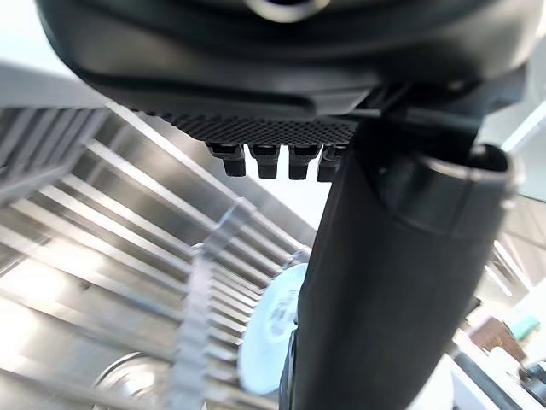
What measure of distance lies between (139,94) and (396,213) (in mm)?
52

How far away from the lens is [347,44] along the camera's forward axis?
0.038 m

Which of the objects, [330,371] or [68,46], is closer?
[68,46]

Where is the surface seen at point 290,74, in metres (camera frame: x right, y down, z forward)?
(0.001, -0.023, 0.042)

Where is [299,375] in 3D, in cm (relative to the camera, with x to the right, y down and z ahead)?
(0.5, 4.6, 7.4)

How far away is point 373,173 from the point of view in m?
0.048

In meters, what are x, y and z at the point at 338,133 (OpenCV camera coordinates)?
(0.015, -0.023, 0.071)

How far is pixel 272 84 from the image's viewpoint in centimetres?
4.4

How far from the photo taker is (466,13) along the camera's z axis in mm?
35

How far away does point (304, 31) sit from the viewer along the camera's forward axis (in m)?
0.038

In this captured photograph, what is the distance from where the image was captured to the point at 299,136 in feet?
0.247

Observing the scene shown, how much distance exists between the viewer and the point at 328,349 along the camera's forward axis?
0.200 feet

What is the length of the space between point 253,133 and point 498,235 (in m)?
0.065

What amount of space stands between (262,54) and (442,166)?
34 mm

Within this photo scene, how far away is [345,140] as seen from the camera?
7.6 cm

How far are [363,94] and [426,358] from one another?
0.185 ft

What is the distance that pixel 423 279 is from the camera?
0.048 meters

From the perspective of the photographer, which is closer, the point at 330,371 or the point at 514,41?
the point at 514,41

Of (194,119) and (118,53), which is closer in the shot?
(118,53)

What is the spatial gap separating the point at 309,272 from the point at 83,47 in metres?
0.064
